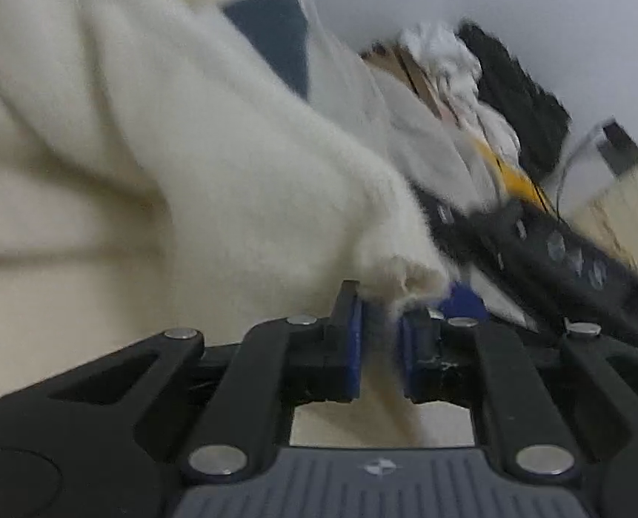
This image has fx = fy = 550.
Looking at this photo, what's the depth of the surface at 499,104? Around 1.23 metres.
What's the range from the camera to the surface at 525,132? Approximately 1.27 metres.
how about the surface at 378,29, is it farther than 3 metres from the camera nope
